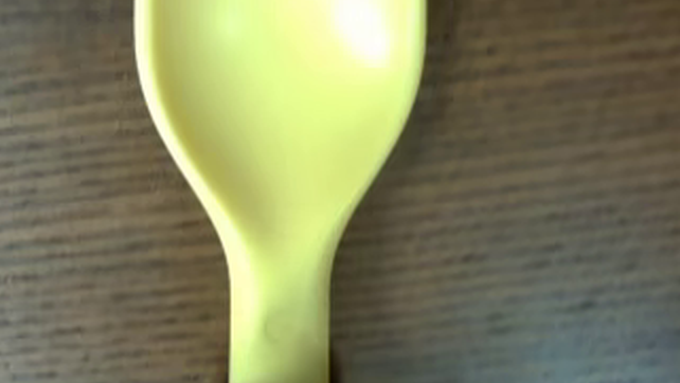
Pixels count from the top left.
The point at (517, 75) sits 9 cm from the camera.
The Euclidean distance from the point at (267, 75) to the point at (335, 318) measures 4 cm.
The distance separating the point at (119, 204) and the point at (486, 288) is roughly 5 cm.
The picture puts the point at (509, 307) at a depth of 10 cm.
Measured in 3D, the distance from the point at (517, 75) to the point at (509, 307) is 3 cm.
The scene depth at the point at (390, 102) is 8 cm.
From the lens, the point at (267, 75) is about 8 cm away.
